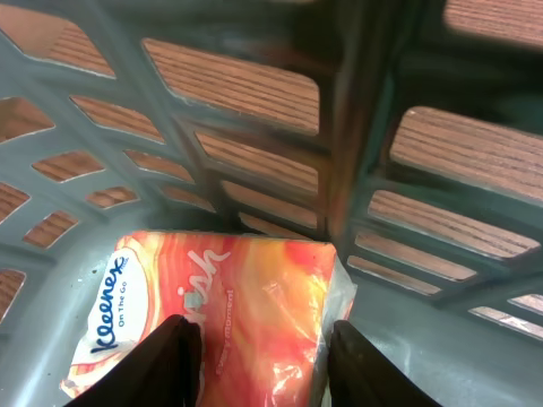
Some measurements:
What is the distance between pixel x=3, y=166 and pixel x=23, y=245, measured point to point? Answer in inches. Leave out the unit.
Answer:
1.5
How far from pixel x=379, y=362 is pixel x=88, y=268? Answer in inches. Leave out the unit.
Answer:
4.7
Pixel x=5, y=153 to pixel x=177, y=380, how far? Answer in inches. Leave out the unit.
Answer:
3.1
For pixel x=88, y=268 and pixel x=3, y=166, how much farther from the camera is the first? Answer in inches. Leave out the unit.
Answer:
1.6
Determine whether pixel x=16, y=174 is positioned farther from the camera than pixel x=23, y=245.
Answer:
no
